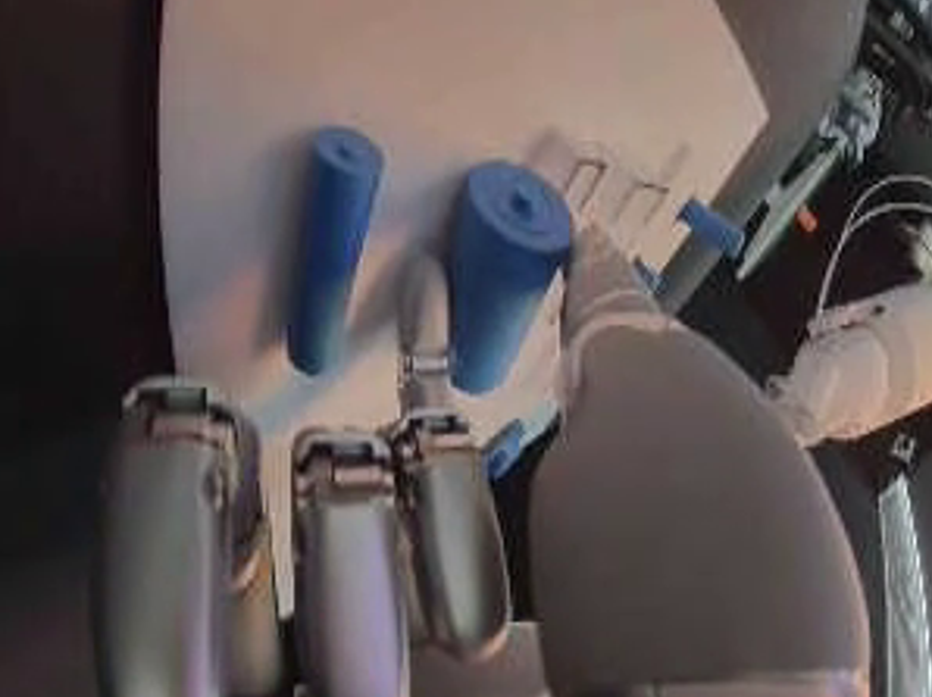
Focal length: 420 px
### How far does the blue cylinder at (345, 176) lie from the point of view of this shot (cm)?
It's roughly 7.1 centimeters from the lens.

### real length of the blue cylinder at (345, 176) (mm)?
48 millimeters end to end.

